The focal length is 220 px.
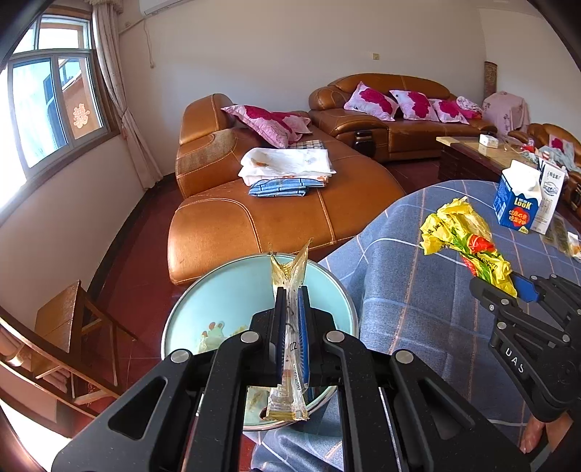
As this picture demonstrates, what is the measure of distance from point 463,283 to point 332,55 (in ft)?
8.90

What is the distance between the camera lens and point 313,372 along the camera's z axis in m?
0.06

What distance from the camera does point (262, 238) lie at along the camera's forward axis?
75.7 centimetres

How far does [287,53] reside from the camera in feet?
5.93

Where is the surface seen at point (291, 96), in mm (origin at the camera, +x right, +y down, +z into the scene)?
(9, -1573, 2127)

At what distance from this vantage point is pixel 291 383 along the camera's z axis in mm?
91

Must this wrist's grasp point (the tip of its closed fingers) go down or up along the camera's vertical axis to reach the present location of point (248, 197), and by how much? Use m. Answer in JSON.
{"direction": "up", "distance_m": 0.198}

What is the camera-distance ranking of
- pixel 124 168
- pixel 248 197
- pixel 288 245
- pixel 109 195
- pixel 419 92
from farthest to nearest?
pixel 419 92
pixel 124 168
pixel 109 195
pixel 248 197
pixel 288 245

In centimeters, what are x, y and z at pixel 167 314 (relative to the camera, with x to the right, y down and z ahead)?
(-63.2, 38.9, 97.8)

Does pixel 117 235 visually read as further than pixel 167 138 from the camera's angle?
No

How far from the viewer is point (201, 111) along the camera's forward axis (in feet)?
3.79

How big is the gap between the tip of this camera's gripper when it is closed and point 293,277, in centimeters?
1.2

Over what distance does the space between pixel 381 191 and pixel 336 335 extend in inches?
32.99

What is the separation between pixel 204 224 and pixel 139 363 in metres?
0.75

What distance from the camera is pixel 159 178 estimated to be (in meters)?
2.19

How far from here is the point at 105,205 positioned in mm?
1380

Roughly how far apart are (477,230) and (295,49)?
261.8 centimetres

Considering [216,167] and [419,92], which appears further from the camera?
[419,92]

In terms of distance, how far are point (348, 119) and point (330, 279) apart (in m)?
1.68

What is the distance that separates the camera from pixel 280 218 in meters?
0.79

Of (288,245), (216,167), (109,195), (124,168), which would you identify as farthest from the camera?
(124,168)

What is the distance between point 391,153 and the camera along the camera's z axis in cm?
170.0

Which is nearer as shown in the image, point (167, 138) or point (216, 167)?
point (216, 167)

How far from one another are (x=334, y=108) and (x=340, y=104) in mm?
77

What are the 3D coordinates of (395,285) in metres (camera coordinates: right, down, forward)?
(0.109, 0.049, 0.212)

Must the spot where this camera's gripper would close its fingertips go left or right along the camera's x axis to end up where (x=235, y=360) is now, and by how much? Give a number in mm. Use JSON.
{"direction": "left", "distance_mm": 18}

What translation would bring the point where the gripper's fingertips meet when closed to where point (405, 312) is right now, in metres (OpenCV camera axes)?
(0.108, 0.035, 0.053)
